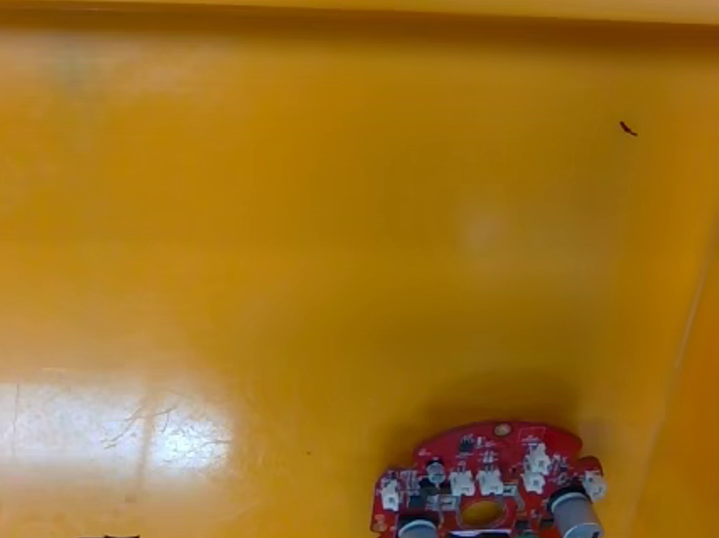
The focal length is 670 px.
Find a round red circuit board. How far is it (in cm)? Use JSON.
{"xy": [491, 488], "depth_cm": 25.4}
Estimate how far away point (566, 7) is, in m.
0.145
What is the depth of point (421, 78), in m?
0.212
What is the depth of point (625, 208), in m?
0.231
